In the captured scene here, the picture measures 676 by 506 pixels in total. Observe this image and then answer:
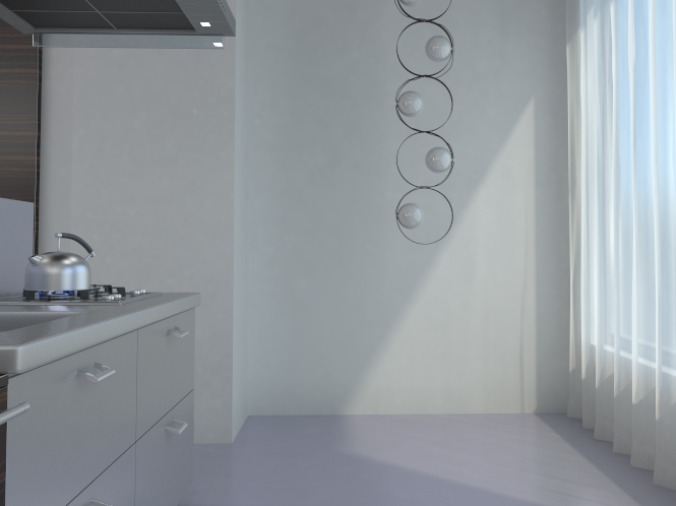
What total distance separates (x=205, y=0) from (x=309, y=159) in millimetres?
2735

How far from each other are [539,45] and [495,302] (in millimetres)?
1785

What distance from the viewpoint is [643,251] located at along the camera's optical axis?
14.5 ft

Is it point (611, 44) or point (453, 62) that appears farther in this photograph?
point (453, 62)

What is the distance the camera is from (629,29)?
449 centimetres

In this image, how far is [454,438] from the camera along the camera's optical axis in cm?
528

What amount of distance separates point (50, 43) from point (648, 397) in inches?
128

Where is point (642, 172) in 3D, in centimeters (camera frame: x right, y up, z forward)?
(152, 40, 441)

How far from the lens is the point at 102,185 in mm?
5214

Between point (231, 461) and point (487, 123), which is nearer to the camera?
point (231, 461)

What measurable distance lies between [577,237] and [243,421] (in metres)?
2.42

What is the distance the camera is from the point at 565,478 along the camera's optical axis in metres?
4.34

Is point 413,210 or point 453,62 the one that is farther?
point 453,62

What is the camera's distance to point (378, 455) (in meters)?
4.87

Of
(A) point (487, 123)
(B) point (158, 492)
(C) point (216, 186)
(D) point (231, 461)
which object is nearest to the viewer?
(B) point (158, 492)

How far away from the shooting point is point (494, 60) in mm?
6056

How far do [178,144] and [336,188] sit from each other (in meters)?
1.26

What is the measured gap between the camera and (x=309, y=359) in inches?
239

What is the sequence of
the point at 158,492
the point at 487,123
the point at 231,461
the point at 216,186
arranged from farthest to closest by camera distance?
the point at 487,123 > the point at 216,186 > the point at 231,461 > the point at 158,492

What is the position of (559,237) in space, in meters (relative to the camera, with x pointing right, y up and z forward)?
(1.51, 0.11, 6.06)

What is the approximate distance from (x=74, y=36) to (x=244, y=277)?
2.22 m

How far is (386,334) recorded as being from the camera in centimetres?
607

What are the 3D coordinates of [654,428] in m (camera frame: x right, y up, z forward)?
(1.55, -0.86, 4.38)
